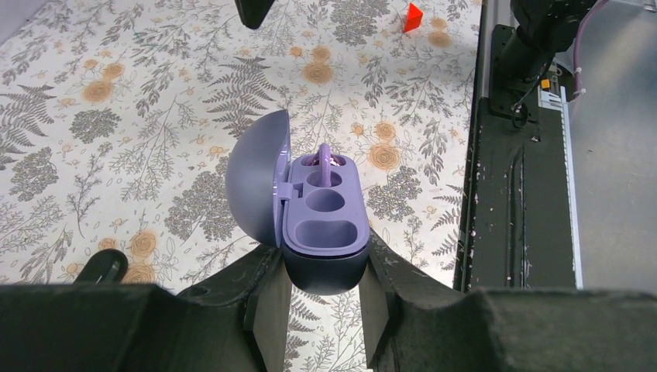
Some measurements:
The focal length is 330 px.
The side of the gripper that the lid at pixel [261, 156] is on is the left.
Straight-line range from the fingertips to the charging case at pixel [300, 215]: 4.2 centimetres.
